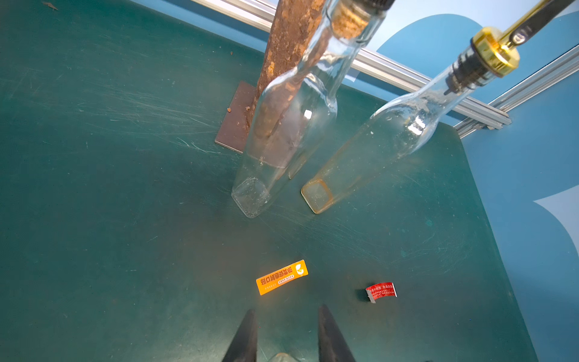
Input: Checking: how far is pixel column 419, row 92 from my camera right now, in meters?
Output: 0.176 m
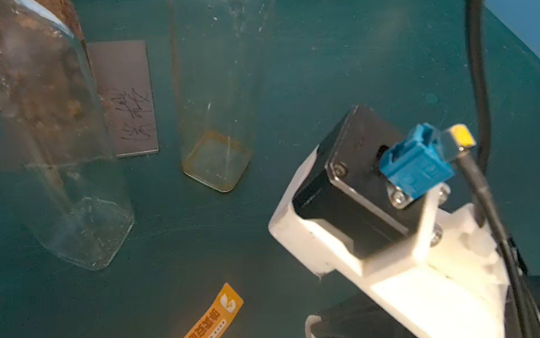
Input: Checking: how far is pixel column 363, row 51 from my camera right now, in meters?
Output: 0.476 m
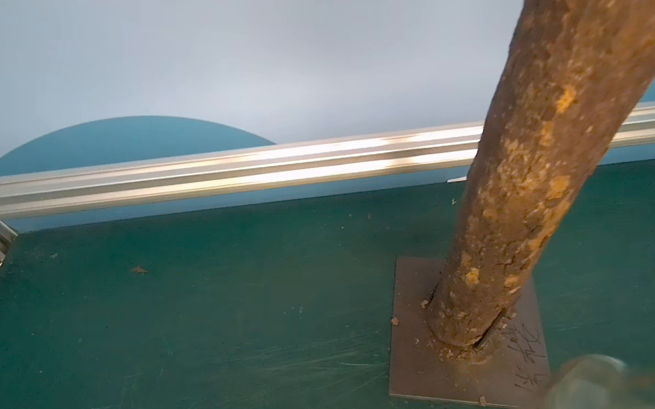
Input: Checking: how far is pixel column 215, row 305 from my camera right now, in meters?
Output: 0.380 m
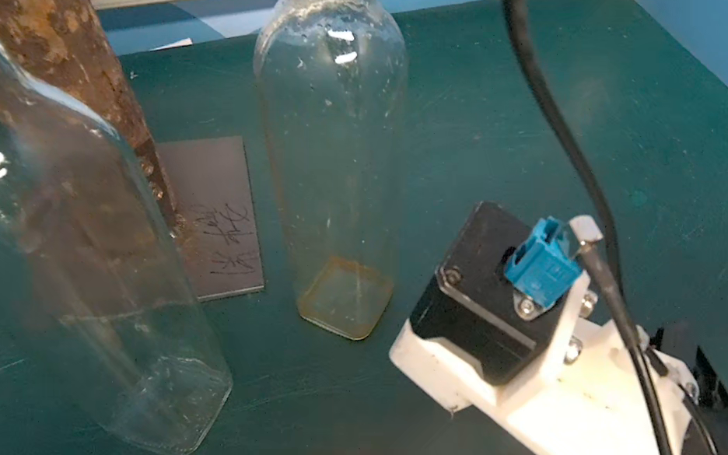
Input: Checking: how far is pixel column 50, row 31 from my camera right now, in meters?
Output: 0.278 m
